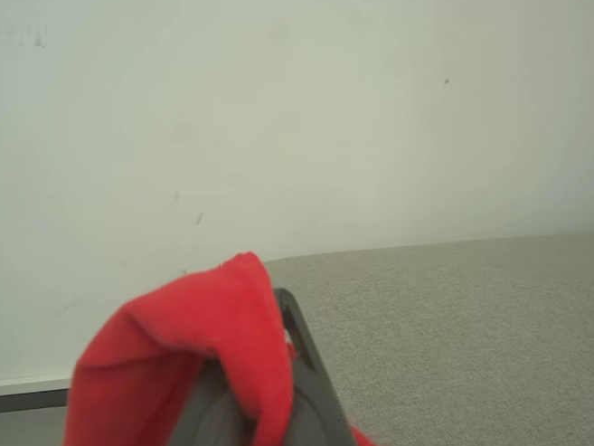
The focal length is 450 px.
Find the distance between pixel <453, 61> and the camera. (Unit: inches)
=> 26.4 in
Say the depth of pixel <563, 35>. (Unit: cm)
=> 68.7 cm
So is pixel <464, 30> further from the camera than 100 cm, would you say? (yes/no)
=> no
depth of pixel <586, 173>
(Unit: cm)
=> 77.8 cm
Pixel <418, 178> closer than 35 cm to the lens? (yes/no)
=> no
